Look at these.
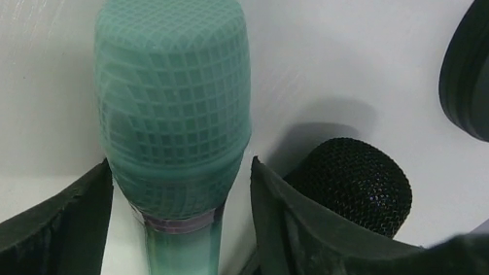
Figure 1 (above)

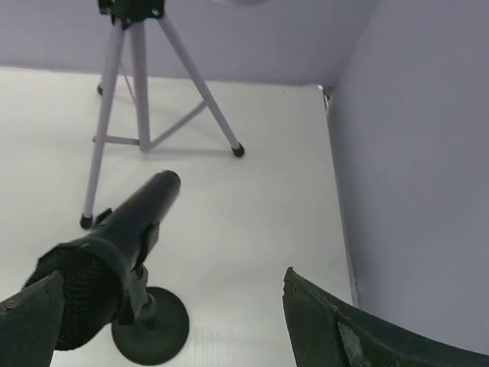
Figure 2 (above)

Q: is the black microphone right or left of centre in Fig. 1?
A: Right.
